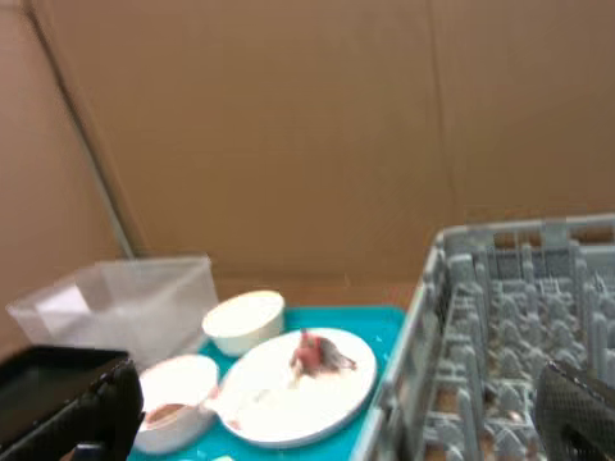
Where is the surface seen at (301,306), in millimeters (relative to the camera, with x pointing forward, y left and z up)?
(708, 8, -129)

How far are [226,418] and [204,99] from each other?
558mm

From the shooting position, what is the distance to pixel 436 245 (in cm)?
55.4

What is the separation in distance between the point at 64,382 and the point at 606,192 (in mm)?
826

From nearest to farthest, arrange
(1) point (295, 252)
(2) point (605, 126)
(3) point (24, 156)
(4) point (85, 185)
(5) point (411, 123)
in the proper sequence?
(2) point (605, 126)
(5) point (411, 123)
(1) point (295, 252)
(3) point (24, 156)
(4) point (85, 185)

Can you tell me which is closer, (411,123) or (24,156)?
(411,123)

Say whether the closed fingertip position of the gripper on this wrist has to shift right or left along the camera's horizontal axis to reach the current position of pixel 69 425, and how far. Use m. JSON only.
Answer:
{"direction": "left", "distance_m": 0.047}

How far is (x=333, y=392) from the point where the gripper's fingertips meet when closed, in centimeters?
39.0

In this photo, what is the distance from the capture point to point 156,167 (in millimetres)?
922

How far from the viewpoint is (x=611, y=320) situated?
442 millimetres

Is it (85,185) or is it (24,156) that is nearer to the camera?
(24,156)

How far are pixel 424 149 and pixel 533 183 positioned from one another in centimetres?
15.8

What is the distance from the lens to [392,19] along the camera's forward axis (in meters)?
0.555

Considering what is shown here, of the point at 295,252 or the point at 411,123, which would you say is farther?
the point at 295,252

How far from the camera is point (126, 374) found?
3.65 inches

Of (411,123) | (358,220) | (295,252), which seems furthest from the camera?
(295,252)

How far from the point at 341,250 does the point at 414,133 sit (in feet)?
0.825

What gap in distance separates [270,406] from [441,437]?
0.624ft

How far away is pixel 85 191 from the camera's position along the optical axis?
1.052 metres

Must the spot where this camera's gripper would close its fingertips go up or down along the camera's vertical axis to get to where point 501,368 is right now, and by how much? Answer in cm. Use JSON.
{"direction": "down", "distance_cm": 10.7}

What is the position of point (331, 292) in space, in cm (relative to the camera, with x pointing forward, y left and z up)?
(72.8, -4.3, -10.8)

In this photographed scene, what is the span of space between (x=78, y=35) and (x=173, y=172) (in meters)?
0.338

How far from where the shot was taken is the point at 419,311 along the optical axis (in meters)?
0.412

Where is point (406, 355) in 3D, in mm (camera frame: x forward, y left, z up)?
(360, -88, -110)

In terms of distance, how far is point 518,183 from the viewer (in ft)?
1.823

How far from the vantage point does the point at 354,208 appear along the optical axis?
70.3 centimetres

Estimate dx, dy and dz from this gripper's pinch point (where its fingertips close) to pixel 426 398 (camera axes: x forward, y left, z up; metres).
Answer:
(0.290, -0.106, -0.125)
